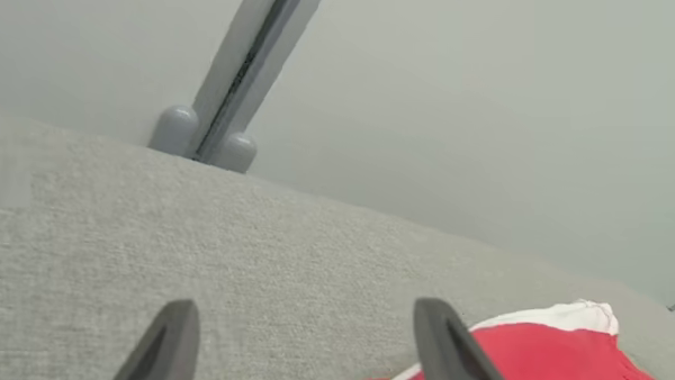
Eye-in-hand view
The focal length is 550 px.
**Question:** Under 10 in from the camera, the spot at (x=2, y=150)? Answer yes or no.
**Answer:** yes

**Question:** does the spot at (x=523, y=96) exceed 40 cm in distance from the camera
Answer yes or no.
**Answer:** yes

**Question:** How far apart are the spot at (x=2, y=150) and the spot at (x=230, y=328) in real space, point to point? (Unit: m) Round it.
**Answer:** roughly 0.11 m

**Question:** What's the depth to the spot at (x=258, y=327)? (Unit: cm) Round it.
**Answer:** About 21 cm from the camera.

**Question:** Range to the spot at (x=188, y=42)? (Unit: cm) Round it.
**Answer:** 54 cm or so.

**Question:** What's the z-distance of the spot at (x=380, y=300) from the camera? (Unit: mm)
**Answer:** Around 279 mm.

